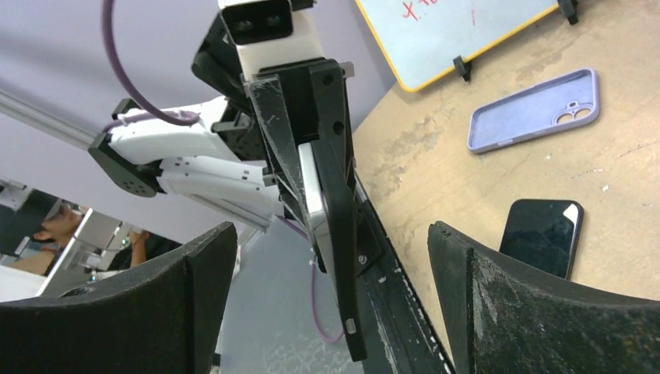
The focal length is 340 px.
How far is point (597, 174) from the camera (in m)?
0.330
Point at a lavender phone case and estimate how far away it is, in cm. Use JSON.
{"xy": [556, 107], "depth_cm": 39.4}
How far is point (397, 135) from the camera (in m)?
0.630
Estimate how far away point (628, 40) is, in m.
0.365
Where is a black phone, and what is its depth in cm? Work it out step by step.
Location: (544, 221)
Edges: (505, 223), (576, 241)
Apparent span = sqrt((576 - 505)^2 + (241 - 223)^2) = 73 px
Real span ≈ 6.9 cm
Depth = focal length * real span / apparent span = 340 * 6.9 / 73 = 32.1 cm
